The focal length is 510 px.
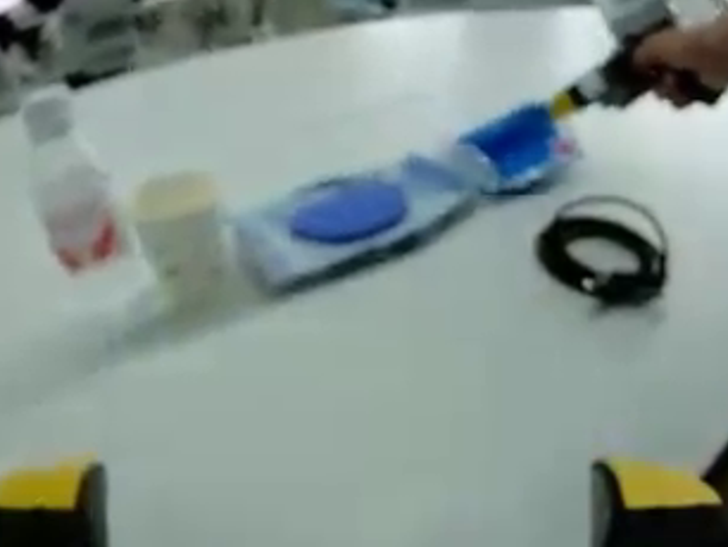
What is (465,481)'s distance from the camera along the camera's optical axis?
0.775 ft

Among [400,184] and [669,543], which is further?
[400,184]

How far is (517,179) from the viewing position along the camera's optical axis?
0.459 metres

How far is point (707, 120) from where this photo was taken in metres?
0.634

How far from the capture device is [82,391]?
28.8 centimetres

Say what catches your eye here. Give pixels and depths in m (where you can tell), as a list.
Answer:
- cable (603,253)
- blue pack (517,139): 0.484 m
- lidded pack (346,212): 0.425 m
- cream-coloured cup (184,234): 0.313 m
- table (346,486): 0.238 m
- red label (96,250): 0.288 m

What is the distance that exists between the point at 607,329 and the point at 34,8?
334.5 centimetres

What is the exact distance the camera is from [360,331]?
32.7cm

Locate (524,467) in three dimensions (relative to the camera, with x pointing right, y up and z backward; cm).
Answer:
(8.4, -10.0, -23.9)

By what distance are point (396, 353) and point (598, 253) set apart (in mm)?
195

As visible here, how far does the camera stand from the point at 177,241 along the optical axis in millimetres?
315

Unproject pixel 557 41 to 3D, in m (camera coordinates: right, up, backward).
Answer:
(0.458, 0.536, -1.031)

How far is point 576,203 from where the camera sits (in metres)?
0.444

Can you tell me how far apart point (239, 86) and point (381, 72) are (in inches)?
9.53

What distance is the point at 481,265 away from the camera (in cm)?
37.6

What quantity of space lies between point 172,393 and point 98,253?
0.330 feet

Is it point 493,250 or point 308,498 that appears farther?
point 493,250

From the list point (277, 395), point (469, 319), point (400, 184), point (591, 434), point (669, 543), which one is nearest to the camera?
point (669, 543)
